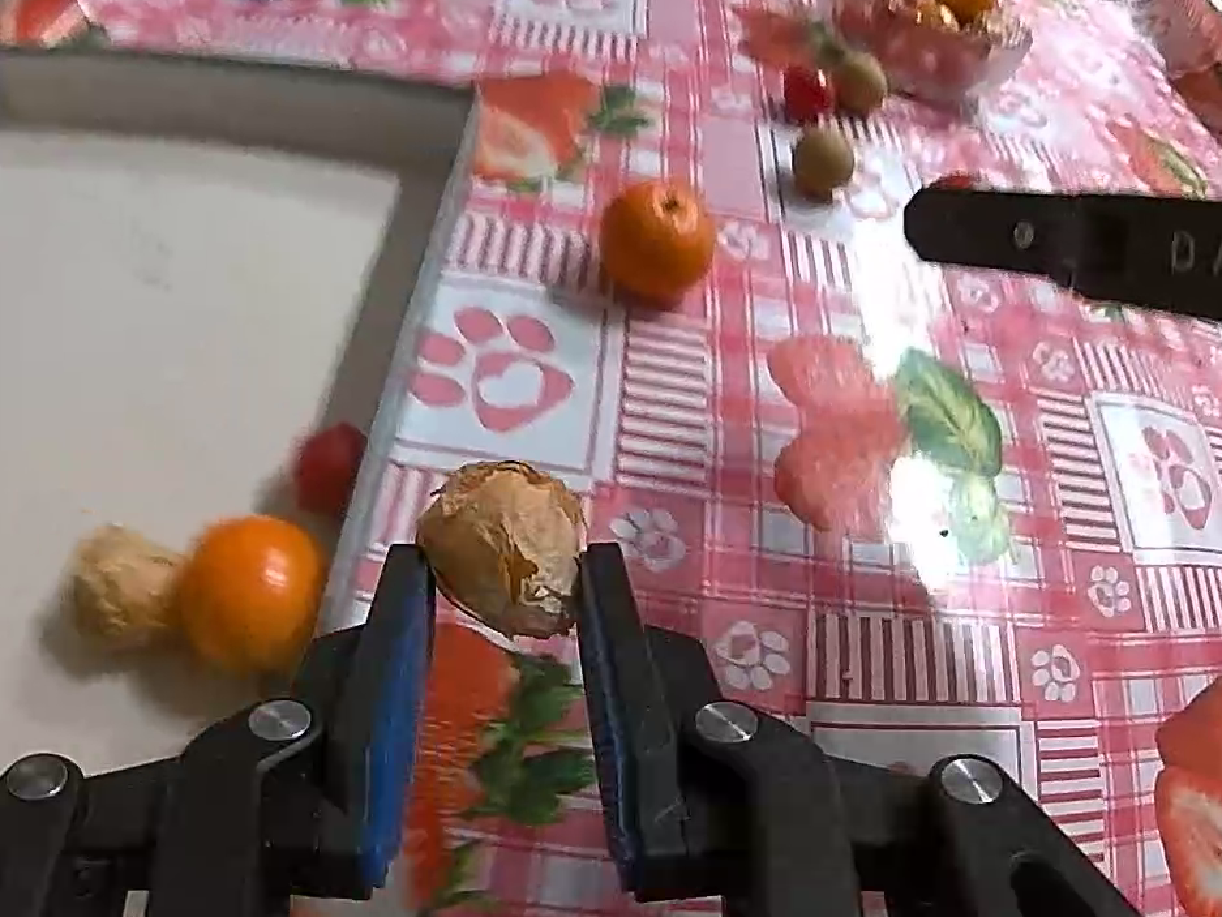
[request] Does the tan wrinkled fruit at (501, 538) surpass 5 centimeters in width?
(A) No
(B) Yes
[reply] (A)
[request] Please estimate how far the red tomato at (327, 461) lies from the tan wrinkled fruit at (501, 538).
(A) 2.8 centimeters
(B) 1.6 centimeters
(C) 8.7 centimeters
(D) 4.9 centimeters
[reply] (C)
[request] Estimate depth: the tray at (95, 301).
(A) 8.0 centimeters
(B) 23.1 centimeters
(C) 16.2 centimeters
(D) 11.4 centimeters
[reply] (B)
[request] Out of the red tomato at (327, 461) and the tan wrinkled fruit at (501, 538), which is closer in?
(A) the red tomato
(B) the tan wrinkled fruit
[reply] (B)
